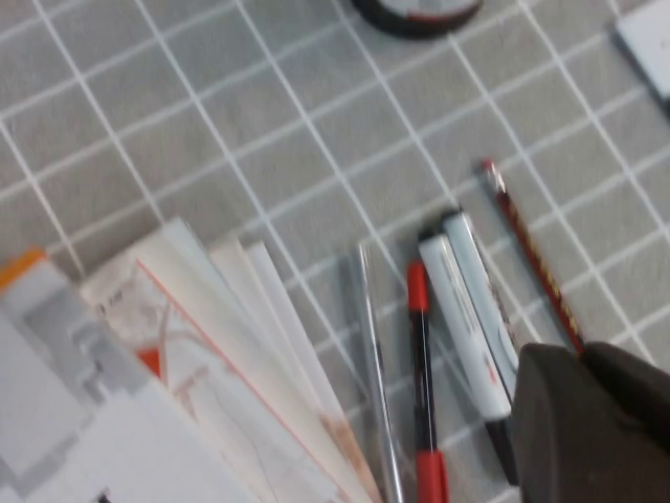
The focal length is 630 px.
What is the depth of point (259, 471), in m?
0.29
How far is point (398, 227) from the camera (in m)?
0.35
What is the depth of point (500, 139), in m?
0.36
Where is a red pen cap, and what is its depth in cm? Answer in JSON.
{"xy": [417, 287], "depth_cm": 33.7}
